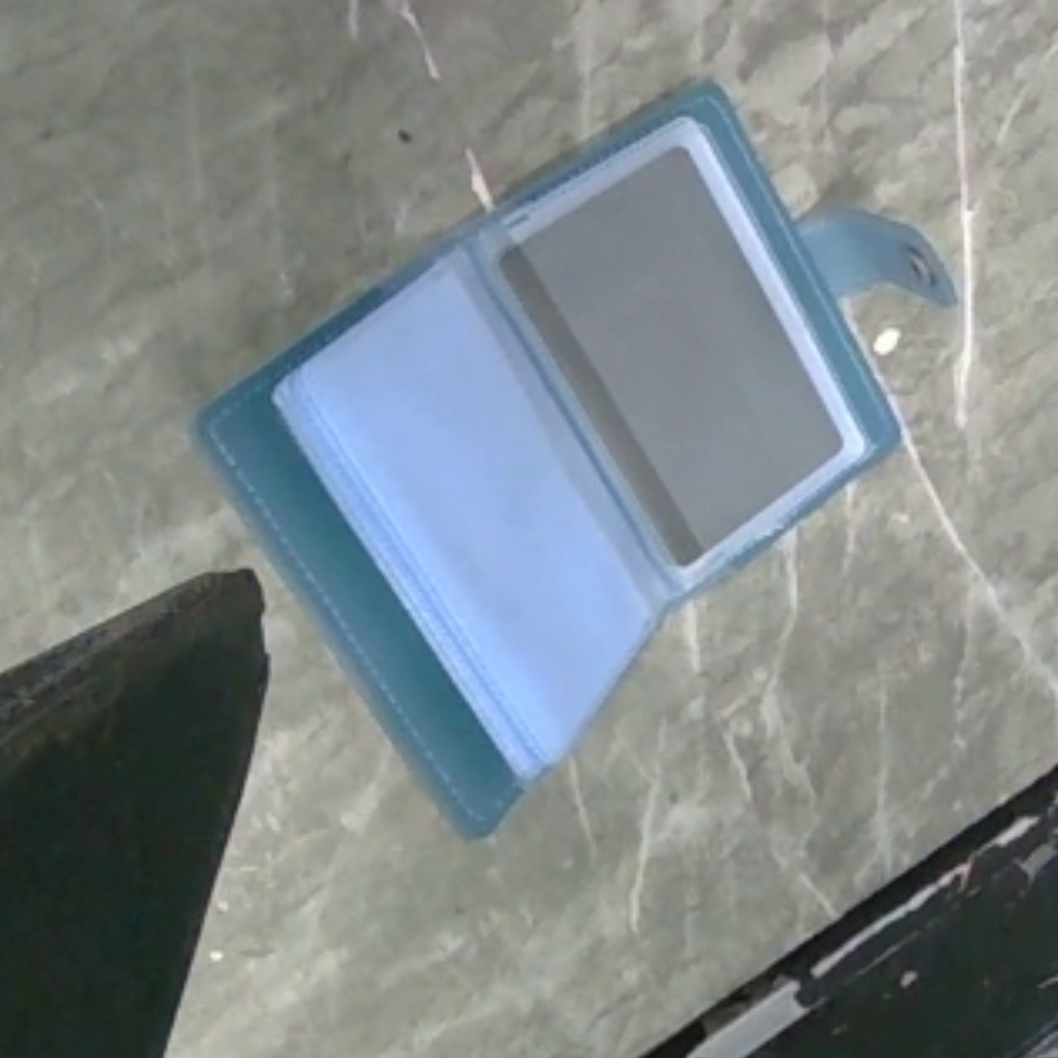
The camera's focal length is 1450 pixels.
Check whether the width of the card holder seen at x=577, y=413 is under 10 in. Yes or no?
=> yes
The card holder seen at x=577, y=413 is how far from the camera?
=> 32.7 cm
